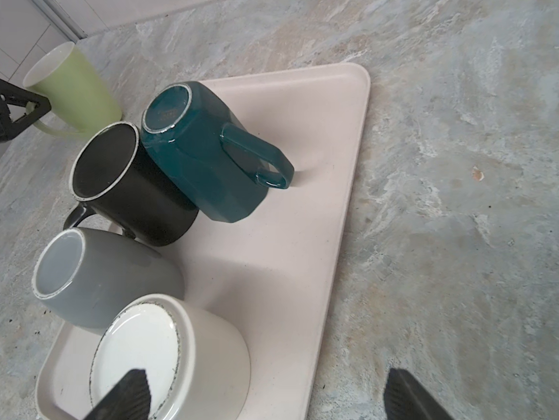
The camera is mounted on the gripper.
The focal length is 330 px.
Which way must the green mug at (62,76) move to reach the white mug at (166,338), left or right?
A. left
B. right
B. right
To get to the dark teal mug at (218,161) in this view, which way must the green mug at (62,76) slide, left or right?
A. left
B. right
B. right
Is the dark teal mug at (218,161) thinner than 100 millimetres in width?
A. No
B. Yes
B. Yes
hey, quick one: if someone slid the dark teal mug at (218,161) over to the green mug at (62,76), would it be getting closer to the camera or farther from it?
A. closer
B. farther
B. farther
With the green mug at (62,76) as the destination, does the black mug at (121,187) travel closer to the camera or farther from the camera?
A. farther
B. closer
A. farther
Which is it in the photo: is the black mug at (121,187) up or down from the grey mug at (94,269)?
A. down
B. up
B. up
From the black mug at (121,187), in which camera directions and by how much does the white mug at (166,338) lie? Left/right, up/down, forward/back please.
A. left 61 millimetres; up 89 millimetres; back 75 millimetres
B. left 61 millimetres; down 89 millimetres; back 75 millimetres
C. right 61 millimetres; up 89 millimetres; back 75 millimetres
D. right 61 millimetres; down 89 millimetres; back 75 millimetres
D. right 61 millimetres; down 89 millimetres; back 75 millimetres
